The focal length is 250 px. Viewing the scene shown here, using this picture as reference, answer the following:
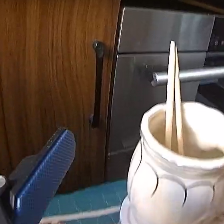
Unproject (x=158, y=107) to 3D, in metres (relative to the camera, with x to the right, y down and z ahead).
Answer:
(0.040, -0.004, 0.213)

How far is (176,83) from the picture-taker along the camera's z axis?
0.212 m

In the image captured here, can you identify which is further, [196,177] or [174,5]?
[174,5]

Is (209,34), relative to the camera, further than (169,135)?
Yes

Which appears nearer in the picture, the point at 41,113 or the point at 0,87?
the point at 0,87

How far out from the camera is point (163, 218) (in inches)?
7.57

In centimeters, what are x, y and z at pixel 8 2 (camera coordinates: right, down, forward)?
(-14.4, -13.3, 28.4)

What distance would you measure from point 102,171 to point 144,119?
13.70 inches

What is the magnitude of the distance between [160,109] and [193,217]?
98mm

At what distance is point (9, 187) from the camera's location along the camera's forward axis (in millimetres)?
79

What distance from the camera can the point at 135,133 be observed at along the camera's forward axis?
50.3cm

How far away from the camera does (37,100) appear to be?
378mm

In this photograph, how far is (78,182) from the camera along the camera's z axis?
510 millimetres

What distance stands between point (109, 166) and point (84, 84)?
20.8 cm

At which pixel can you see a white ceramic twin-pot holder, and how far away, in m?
[182, 184], 0.173 m

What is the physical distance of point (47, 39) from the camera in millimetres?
333

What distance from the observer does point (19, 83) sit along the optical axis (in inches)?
13.85

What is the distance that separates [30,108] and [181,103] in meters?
0.252
